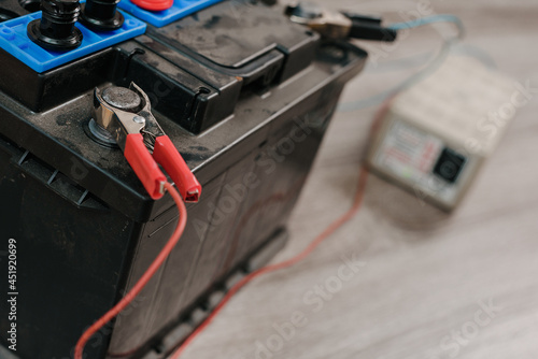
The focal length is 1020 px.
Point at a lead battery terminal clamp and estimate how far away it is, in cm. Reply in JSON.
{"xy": [143, 141], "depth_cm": 51.7}
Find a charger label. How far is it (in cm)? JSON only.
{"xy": [414, 160], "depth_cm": 77.0}
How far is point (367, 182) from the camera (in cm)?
78.7
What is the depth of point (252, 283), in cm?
68.7
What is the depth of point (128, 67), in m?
0.544
